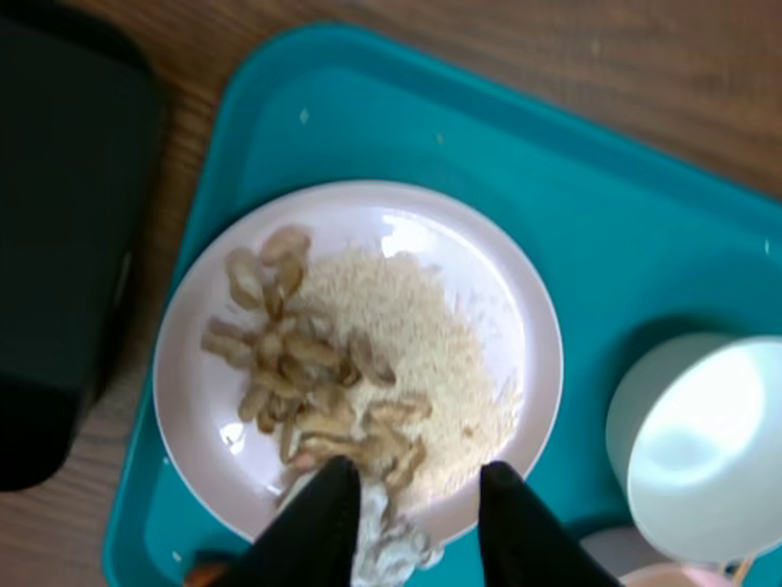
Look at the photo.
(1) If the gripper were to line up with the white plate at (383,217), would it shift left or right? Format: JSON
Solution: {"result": "left"}
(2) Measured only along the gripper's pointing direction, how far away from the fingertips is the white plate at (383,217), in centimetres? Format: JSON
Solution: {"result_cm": 16.1}
